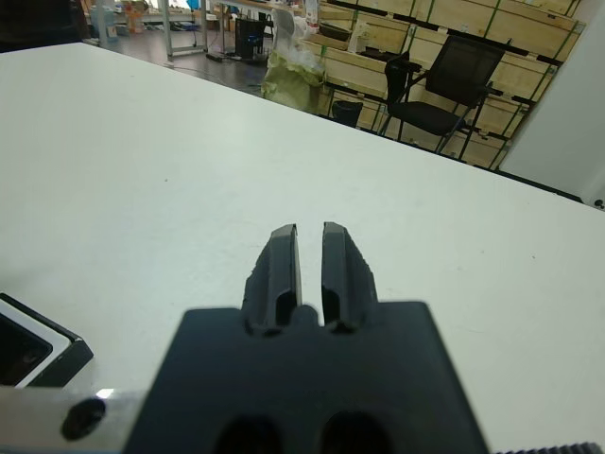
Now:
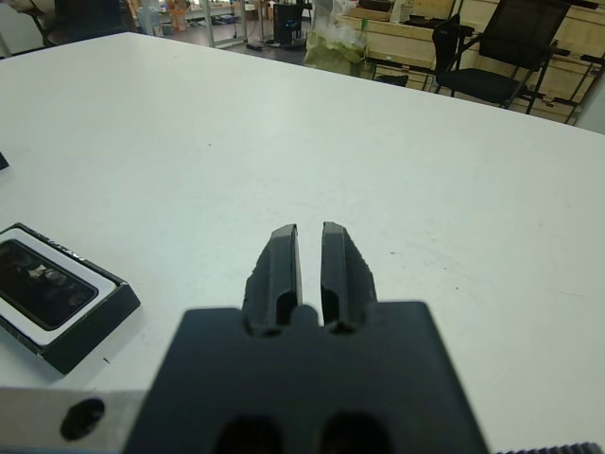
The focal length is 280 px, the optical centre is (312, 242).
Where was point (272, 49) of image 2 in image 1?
[233, 62]
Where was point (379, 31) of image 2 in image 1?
[337, 59]
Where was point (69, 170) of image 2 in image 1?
[14, 204]
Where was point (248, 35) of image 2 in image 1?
[208, 45]
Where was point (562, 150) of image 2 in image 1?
[484, 196]
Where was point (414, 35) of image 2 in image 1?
[369, 66]
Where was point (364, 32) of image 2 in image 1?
[323, 58]
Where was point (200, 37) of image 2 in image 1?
[157, 41]
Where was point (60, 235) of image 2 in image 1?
[6, 280]
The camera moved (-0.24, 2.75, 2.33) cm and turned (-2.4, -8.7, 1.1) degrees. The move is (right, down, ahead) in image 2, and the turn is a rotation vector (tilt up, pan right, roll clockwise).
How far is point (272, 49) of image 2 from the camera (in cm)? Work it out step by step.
Same point in image 1: (233, 62)
Lens distortion: small
With the camera's turn undone = (233, 62) rotated by (2.4, 8.7, -1.1) degrees = (272, 52)
Disparity in y = 52 - 49 = 3 px, too small to triangulate
Estimated depth ≈ 394.0 cm
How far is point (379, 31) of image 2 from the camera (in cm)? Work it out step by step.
Same point in image 1: (337, 59)
Lens distortion: small
With the camera's turn undone = (337, 59) rotated by (2.4, 8.7, -1.1) degrees = (378, 36)
Disparity in y = 36 - 31 = 5 px, too small to triangulate
Estimated depth ≈ 236.0 cm
